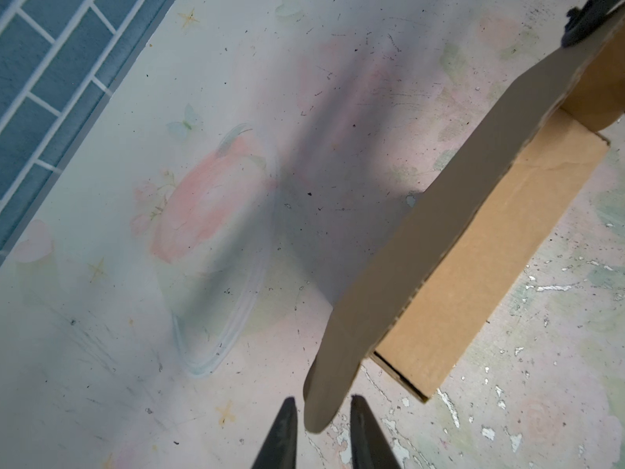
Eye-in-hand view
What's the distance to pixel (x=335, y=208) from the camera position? Maybe 297 millimetres.
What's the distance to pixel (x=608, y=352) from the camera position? Maybe 230 millimetres.
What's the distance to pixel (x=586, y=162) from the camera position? Maybe 129 millimetres.
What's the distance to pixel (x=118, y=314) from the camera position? Maybe 303 millimetres.
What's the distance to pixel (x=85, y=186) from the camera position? Maybe 347 millimetres.
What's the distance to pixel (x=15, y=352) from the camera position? Maybe 309 millimetres.
